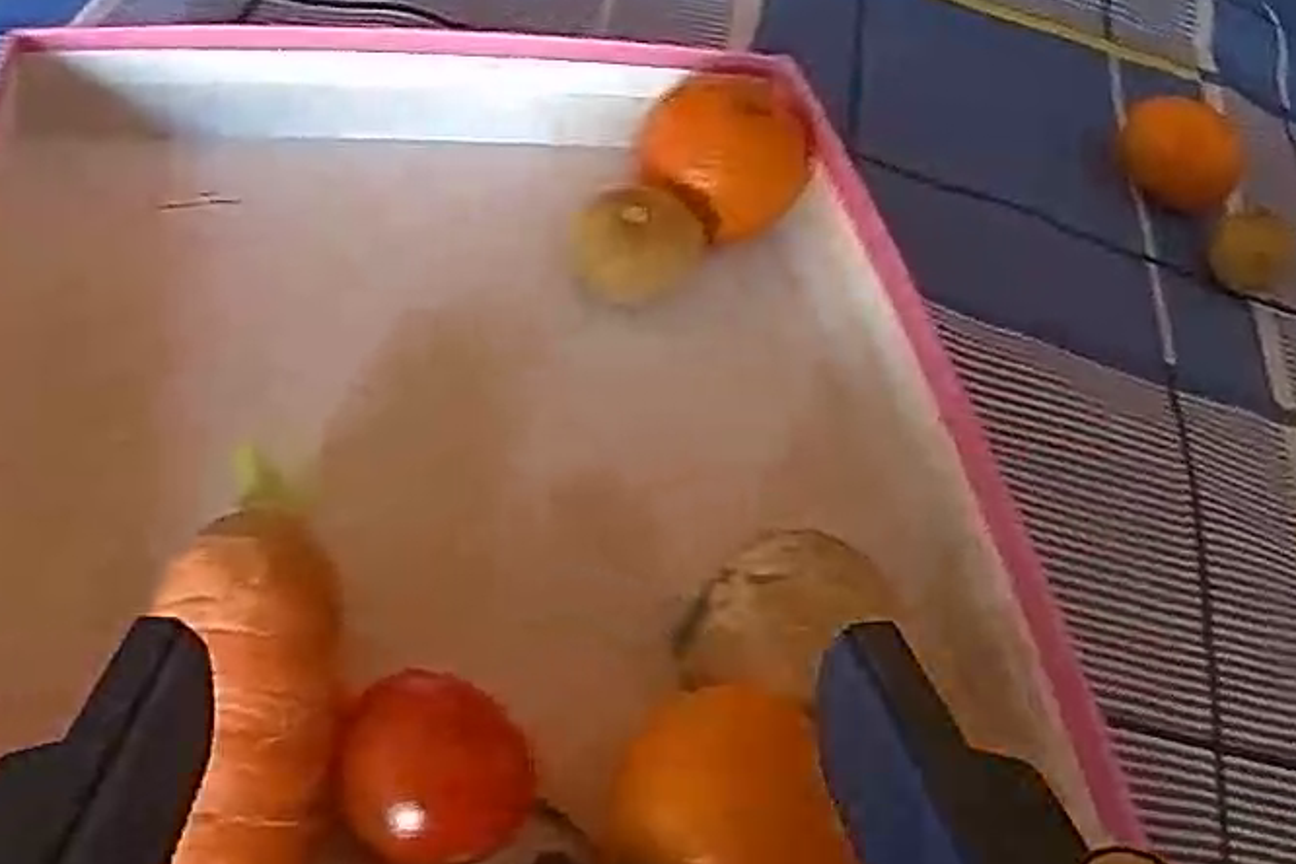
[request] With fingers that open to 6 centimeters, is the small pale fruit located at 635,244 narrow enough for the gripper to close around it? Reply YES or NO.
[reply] YES
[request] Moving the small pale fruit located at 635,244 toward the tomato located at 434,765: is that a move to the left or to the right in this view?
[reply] Left
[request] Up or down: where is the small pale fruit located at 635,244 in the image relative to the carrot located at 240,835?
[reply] Up
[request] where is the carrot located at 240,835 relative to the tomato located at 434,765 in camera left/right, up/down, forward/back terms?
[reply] Left 2.5 centimeters, down 0.6 centimeters and back 1.3 centimeters
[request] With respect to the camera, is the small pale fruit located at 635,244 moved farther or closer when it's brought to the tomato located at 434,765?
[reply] Closer
